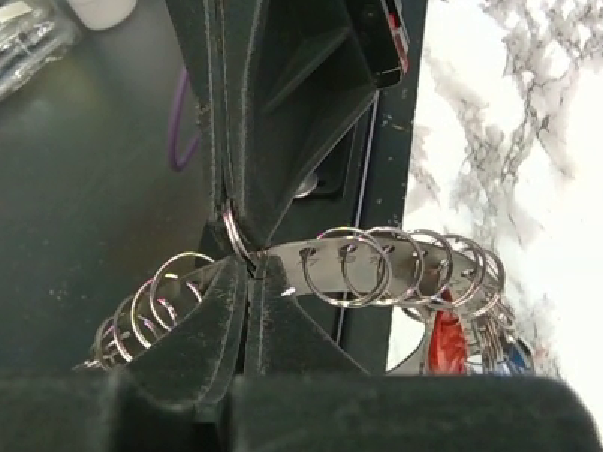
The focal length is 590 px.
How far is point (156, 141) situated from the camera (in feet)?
1.87

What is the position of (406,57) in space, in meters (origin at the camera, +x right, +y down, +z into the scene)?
(0.035, -0.056, 0.195)

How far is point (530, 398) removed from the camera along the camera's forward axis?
0.03 m

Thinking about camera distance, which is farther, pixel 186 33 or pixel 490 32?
pixel 490 32

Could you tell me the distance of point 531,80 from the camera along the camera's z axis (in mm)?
483

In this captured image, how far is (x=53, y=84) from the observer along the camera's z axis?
26.77 inches

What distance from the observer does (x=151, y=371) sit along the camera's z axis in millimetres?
78

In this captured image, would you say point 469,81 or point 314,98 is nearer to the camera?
point 314,98

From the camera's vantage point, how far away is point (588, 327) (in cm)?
36.6

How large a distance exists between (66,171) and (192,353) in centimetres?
55.2

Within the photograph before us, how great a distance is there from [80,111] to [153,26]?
0.467 ft

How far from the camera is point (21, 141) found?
63.6cm

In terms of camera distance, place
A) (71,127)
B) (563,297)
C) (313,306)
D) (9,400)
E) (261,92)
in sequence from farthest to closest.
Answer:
1. (71,127)
2. (313,306)
3. (563,297)
4. (261,92)
5. (9,400)

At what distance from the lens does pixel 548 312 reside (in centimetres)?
37.8

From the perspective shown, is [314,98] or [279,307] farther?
[314,98]

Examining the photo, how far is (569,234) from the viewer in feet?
1.32

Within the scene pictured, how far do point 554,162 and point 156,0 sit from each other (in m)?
0.52

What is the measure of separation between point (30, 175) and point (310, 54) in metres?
0.51

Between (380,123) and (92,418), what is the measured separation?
1.613ft

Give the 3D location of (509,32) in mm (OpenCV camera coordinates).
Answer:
(185, -173, 520)

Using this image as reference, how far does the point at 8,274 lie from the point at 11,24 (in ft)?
1.05

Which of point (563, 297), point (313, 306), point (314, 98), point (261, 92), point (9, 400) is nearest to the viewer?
point (9, 400)

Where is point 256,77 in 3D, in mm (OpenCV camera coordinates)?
(-12, -40, 156)
